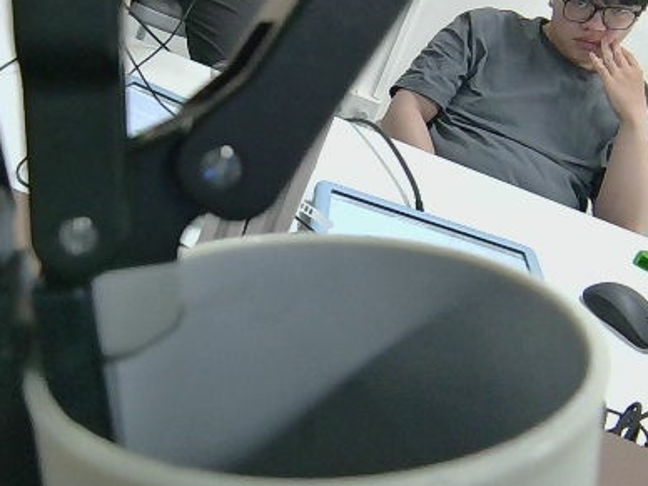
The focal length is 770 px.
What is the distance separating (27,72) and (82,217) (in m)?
0.020

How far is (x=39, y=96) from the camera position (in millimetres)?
95

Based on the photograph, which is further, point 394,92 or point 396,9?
point 394,92

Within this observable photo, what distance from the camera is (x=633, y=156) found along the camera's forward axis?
1478 millimetres

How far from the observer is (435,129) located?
1.593 meters

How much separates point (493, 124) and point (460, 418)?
145.4 cm

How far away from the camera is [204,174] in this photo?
101 mm

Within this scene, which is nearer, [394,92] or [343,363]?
[343,363]

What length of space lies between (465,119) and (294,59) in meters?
1.517

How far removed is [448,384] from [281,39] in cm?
9.1

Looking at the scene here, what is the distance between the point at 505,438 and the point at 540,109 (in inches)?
58.63

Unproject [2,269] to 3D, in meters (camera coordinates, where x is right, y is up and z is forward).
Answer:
(-0.045, -0.004, 0.107)

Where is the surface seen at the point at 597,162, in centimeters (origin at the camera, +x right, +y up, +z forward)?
(54.0, 16.1, 156.9)

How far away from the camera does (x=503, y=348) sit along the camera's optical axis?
0.154 meters

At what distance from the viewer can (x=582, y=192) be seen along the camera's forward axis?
1.581 meters

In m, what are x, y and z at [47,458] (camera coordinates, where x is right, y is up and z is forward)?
(-0.037, -0.029, 0.103)

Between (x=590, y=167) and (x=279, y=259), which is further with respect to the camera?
(x=590, y=167)

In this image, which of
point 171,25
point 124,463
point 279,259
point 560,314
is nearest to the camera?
point 124,463

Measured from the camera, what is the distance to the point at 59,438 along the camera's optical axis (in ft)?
0.328

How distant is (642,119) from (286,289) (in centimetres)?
145.2

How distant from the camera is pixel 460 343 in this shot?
0.160 m

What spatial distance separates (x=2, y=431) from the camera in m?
0.110

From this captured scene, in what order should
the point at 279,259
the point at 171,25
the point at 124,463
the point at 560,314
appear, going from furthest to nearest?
the point at 171,25 > the point at 279,259 > the point at 560,314 > the point at 124,463
